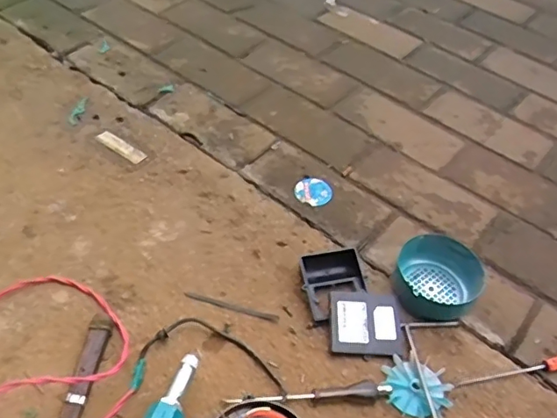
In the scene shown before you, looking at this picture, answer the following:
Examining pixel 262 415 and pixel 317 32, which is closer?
pixel 262 415

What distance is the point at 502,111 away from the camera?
4.834ft

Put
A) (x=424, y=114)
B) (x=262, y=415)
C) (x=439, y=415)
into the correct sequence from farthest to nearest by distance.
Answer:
1. (x=424, y=114)
2. (x=439, y=415)
3. (x=262, y=415)

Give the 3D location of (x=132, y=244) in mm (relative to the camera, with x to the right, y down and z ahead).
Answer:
(-265, 65, 992)

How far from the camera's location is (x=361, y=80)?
1.451m

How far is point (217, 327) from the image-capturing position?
0.891m

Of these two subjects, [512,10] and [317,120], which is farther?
[512,10]

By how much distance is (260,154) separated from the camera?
1196 millimetres

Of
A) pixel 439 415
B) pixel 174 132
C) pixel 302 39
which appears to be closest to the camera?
pixel 439 415

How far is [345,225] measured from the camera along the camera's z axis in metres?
1.075

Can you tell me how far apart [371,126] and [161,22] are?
67.9cm

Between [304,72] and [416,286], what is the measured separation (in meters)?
0.689

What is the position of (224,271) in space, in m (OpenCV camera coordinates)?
(-0.096, 0.112, 0.974)

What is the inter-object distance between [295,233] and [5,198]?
55.7 centimetres

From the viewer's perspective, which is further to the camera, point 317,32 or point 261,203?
point 317,32

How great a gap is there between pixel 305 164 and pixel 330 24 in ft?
2.374

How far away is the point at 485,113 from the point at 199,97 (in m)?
0.756

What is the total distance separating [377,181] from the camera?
1.167 meters

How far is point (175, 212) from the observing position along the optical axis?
3.441ft

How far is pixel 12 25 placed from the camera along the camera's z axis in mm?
1472

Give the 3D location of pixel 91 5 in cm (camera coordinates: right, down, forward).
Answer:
(-54.6, -59.3, 159.1)

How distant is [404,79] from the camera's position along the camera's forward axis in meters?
1.481

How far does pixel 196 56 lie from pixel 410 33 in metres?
0.716
